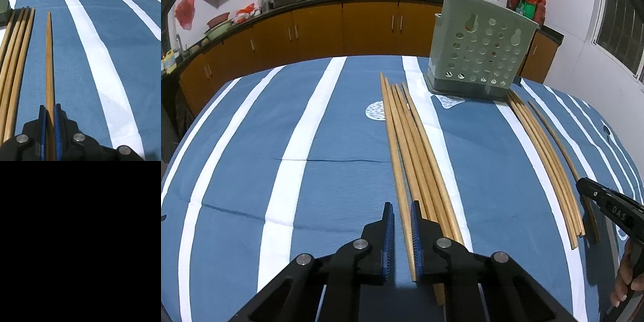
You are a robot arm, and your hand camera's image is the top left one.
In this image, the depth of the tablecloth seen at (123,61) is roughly 176 mm.
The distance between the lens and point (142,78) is 162 mm.
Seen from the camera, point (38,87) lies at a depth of 146 mm.
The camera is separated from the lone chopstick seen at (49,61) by 165 mm.
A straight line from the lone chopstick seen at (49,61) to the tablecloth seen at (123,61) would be 89 mm long.
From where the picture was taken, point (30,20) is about 211 mm away.
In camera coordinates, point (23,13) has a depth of 224 mm.
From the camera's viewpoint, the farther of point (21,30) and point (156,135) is point (21,30).
